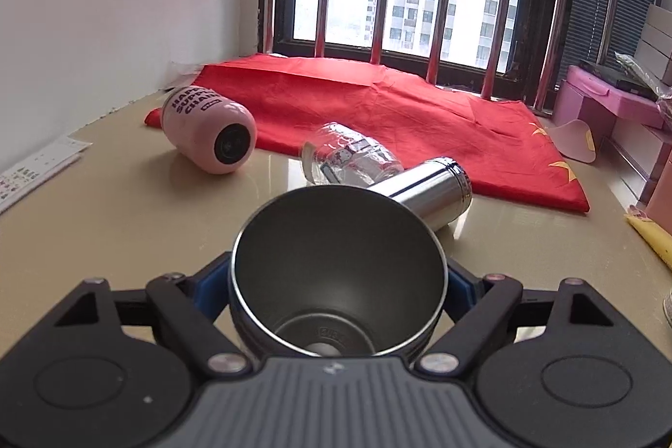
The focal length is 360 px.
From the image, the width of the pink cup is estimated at 0.073 meters.
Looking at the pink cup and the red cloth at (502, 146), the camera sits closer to the pink cup.
